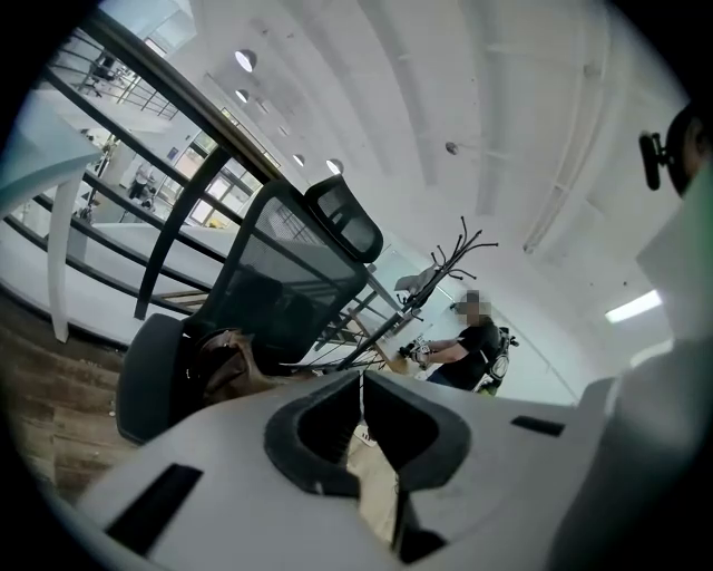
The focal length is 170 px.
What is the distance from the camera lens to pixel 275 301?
19.85 inches

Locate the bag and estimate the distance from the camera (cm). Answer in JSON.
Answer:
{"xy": [228, 365], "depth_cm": 31.5}

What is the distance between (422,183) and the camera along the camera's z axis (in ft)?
10.453

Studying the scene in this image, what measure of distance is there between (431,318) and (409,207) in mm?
2842

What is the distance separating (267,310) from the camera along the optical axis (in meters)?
0.495

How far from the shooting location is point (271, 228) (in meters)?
0.420

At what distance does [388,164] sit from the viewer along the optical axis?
3.396 metres

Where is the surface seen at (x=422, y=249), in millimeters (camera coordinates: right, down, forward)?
(1774, -970, 4335)

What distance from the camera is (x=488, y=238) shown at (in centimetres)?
281.2

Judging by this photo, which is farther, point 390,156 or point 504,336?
point 390,156

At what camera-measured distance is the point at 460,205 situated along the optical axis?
2.882 meters

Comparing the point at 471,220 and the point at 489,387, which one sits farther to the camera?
the point at 471,220

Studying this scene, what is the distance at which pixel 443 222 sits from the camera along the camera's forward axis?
3.491 meters

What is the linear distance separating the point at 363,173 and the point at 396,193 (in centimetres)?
109.9

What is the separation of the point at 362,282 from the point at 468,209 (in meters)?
3.342

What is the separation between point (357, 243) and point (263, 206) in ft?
1.127

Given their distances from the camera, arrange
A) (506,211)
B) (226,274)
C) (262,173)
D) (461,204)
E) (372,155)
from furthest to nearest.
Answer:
(372,155) → (461,204) → (506,211) → (262,173) → (226,274)

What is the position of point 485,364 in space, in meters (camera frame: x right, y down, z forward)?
(0.951, 0.591, 1.006)
